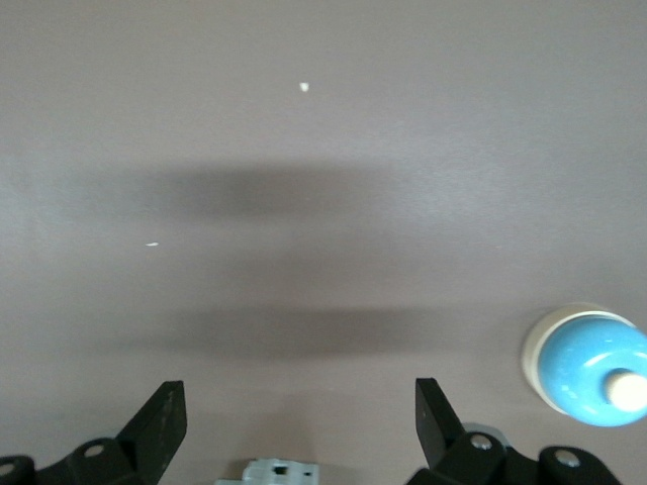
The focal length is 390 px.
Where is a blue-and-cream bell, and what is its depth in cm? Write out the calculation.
Pixel: (586, 367)
Edge pixels: (583, 303), (583, 422)
Apparent span = 422 - 303 = 119 px
True span: about 6.5 cm
Distance from the camera = focal length * true span / apparent span = 390 * 6.5 / 119 = 21.3 cm
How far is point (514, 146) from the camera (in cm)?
21.6
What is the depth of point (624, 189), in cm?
21.6
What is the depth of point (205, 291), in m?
0.24
